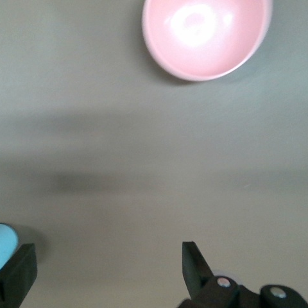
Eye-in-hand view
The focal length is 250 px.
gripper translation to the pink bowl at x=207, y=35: Right by 11.4 centimetres / up by 19.3 centimetres / forward by 17.1 centimetres.
